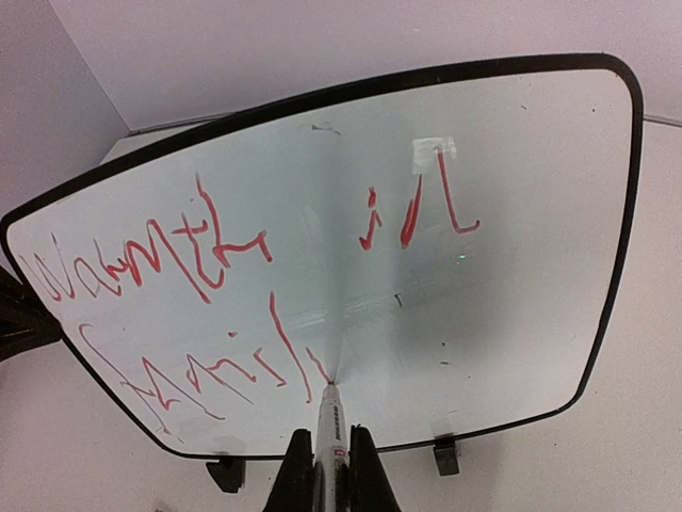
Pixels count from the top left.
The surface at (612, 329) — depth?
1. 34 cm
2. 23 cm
2
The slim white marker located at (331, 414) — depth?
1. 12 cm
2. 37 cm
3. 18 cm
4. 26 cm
1
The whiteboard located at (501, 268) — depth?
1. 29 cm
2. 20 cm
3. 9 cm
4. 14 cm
4
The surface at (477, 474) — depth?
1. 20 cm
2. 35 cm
1
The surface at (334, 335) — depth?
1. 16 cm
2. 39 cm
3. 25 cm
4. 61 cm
1
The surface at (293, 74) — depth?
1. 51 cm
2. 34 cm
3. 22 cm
1
